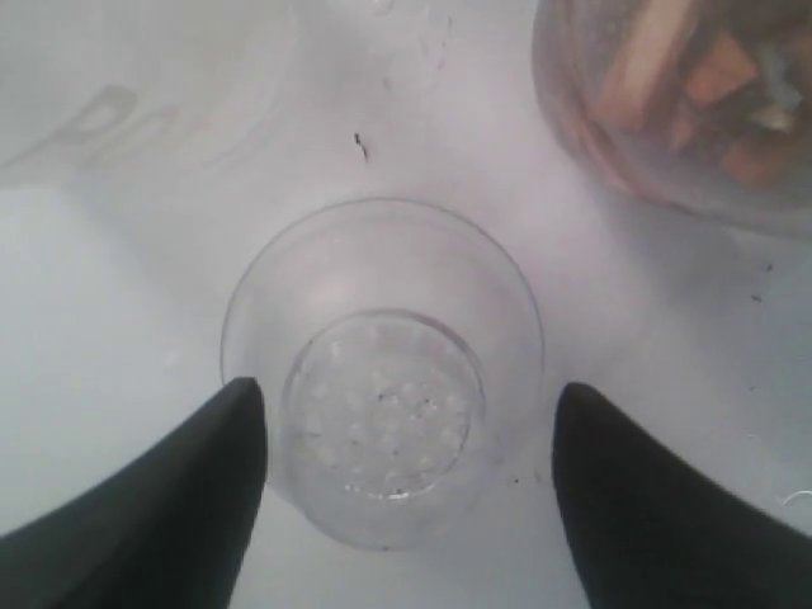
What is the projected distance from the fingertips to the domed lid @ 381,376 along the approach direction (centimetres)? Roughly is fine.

6 centimetres

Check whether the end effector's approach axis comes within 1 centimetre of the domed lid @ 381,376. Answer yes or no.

No

